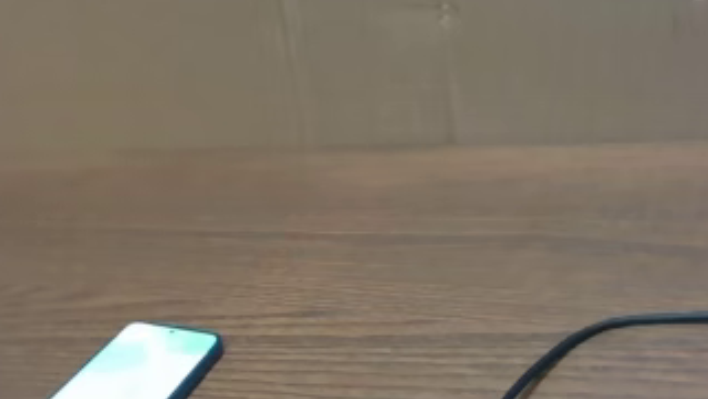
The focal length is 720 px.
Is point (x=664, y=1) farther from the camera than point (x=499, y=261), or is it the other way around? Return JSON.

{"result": "point (x=664, y=1)"}

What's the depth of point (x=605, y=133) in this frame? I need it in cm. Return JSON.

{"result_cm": 60}

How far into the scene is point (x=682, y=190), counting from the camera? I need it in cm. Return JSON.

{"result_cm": 51}

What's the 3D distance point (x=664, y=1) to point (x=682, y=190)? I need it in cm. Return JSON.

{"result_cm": 15}

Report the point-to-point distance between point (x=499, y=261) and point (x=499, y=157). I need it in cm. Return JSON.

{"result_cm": 16}

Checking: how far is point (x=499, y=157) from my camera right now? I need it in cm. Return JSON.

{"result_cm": 61}

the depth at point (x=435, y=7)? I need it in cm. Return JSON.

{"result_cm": 60}

